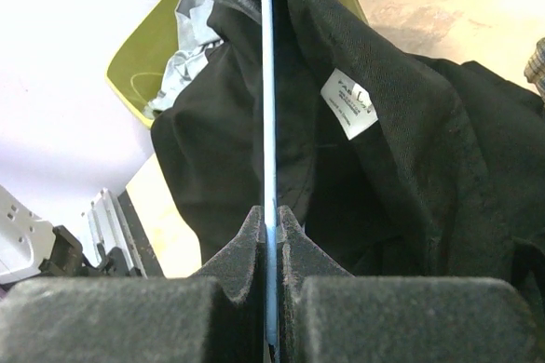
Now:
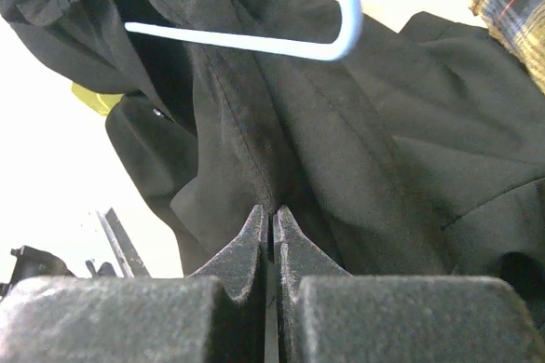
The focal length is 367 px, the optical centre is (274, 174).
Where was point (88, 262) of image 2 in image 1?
[99, 245]
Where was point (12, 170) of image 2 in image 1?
[35, 141]
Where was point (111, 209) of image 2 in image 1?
[124, 192]
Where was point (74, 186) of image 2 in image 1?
[91, 164]
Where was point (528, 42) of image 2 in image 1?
out of view
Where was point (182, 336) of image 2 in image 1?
on the gripper
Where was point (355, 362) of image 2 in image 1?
on the gripper
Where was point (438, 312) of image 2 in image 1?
on the gripper
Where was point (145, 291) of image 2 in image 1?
on the gripper
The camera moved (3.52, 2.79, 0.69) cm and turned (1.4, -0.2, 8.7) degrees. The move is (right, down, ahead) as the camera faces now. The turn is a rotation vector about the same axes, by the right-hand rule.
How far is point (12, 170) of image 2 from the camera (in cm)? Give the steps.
Same point in image 1: (35, 141)
Lens distortion: small
Without the rotation = (35, 141) rotated by (-1.4, 0.2, -8.7) degrees = (35, 186)
Parallax in x = 35 - 12 = 23 px
Pixels from centre = 35 - 274 = -239 px
Depth = (focal length · move right - pixels from centre · move ahead) / parallax = (367 · 3.52 - (-239) · 0.69) / 23 = (1291.84 - (-164.91)) / 23 = 1456.75 / 23 = 63.3 cm
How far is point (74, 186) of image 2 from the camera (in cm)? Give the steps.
Same point in image 1: (91, 164)
Lens distortion: small
Without the rotation = (91, 164) rotated by (-1.4, 0.2, -8.7) degrees = (94, 201)
Parallax in x = 94 - 74 = 20 px
Pixels from centre = 94 - 274 = -180 px
Depth = (focal length · move right - pixels from centre · move ahead) / parallax = (367 · 3.52 - (-180) · 0.69) / 20 = (1291.84 - (-124.2)) / 20 = 1416.04 / 20 = 70.8 cm
